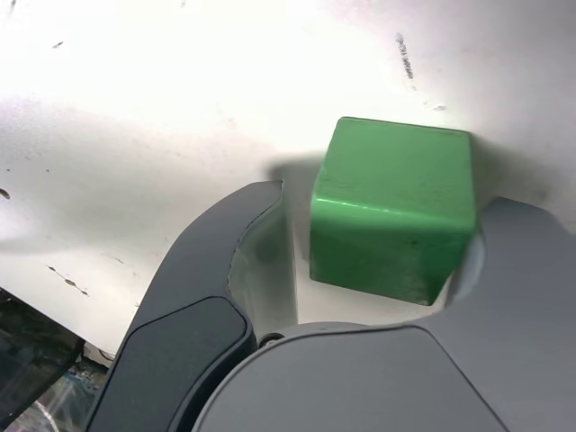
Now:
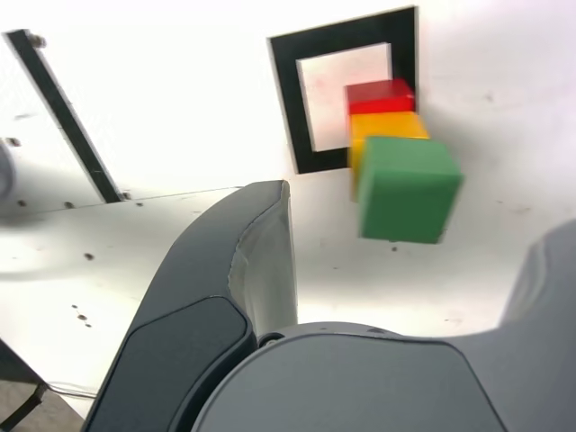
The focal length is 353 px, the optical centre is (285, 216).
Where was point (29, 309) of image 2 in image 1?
[18, 272]
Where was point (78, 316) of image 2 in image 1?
[65, 280]
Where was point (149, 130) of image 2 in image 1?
out of view
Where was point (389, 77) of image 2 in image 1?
out of view
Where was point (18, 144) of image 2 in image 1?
out of view
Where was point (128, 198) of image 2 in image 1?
out of view
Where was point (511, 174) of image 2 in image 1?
out of view
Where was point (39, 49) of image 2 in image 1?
out of view
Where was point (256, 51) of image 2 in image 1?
out of view
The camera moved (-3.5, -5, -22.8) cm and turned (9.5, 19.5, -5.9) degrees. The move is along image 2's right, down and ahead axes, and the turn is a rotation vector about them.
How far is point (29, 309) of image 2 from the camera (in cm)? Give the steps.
Match in image 1: (18, 272)
Lens distortion: small
Without the rotation = (18, 272) rotated by (-9.5, -19.5, 5.9) degrees = (-285, 325)
Shift in x = -285 - 29 = -314 px
Pixels from centre = -285 - 285 = -570 px
Depth = (focal length · move right - pixels from centre · move ahead) / shift = (353 · (-3.5) - (-570) · (-22.8)) / (-314) = (-1235.5 - 12996) / (-314) = -14231.5 / (-314) = 45.3 cm
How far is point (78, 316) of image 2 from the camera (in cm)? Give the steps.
Match in image 1: (65, 280)
Lens distortion: small
Without the rotation = (65, 280) rotated by (-9.5, -19.5, 5.9) degrees = (-191, 339)
Shift in x = -191 - 78 = -269 px
Pixels from centre = -191 - 285 = -476 px
Depth = (focal length · move right - pixels from centre · move ahead) / shift = (353 · (-3.5) - (-476) · (-22.8)) / (-269) = (-1235.5 - 10852.8) / (-269) = -12088.3 / (-269) = 44.9 cm
